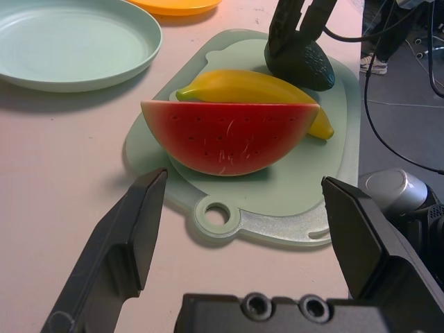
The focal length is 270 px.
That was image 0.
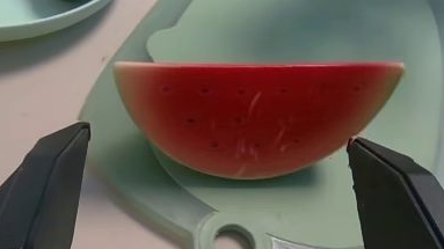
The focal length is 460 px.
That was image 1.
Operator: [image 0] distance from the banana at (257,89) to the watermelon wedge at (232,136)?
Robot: Going straight from the banana at (257,89) to the watermelon wedge at (232,136) covers 106 mm.
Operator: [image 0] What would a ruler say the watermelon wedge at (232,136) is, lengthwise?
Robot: At its longest, the watermelon wedge at (232,136) measures roughly 113 mm.
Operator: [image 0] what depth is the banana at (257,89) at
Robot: In camera coordinates, the banana at (257,89) has a depth of 288 mm.
